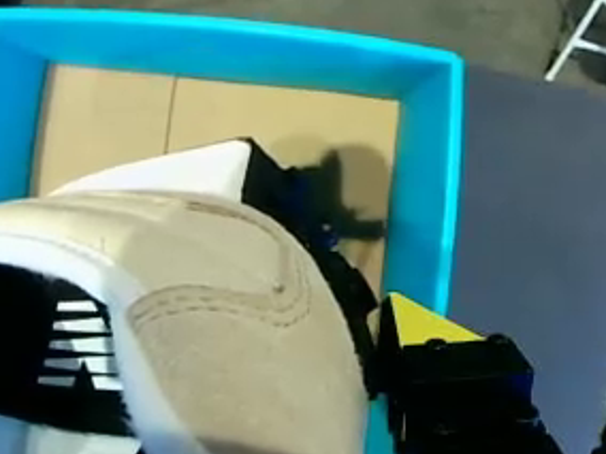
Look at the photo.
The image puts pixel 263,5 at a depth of 1140mm.
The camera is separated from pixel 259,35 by 262mm.
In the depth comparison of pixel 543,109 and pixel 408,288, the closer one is pixel 408,288.
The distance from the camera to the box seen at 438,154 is 294mm.
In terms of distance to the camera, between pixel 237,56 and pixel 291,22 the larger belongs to pixel 291,22.
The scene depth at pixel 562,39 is 1202mm.
